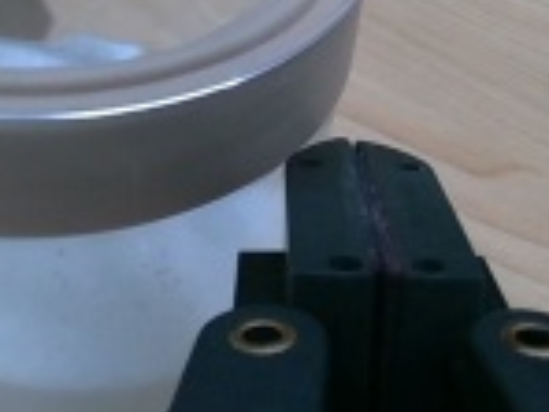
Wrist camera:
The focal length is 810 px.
Input: Estimate the depth separation of the spot at pixel (487,142) relative to the spot at pixel (484,354).
Output: 14.6 cm
Input: closer one? the spot at pixel (446,38) / the spot at pixel (383,220)
Output: the spot at pixel (383,220)
Input: Estimate the camera's range to the spot at pixel (254,347).
Output: 7.1 cm
Input: From the spot at pixel (491,42), how far is the spot at pixel (487,142)?
Output: 4.7 cm
Input: If you stretched a string from the spot at pixel (254,347) straight to the spot at pixel (446,38), how long would it be?
Output: 19.3 cm
Input: Distance from the spot at pixel (484,354) to the spot at pixel (383,220)?
Output: 2.2 cm
